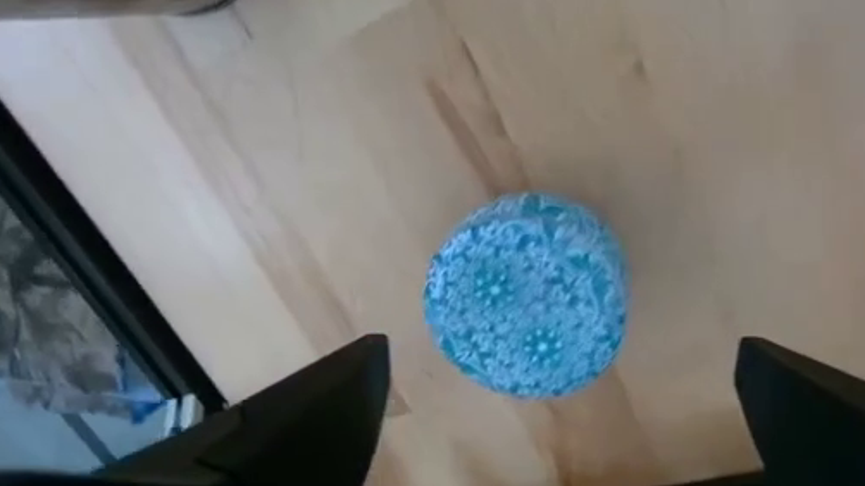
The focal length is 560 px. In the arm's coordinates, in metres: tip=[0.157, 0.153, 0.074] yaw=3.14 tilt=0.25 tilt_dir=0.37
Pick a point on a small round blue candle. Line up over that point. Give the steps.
Small round blue candle: at (526, 295)
Spot straight below the gripper: (595, 266)
Error right in the image ≈ -0.018 m
Error up in the image ≈ -0.009 m
Image right, in the arm's axes = (cos(yaw), sin(yaw)) = (cos(3.14), sin(3.14)) = (-1.000, 0.002)
Image up, in the arm's axes = (-sin(yaw), cos(yaw)) = (-0.002, -1.000)
Move = error right × image right + error up × image up = -0.018 × (-1.000, 0.002) + (-0.009) × (-0.002, -1.000) = (0.018, 0.009) m
Goal = tip + move = (0.157, 0.153) + (0.018, 0.009) = (0.175, 0.162) m
Distance to move = √(0.018² + 0.009²) = 0.02012 m
Lined up before the move (within 0.02 m)? 0.02012 ≥ 0.02, so no
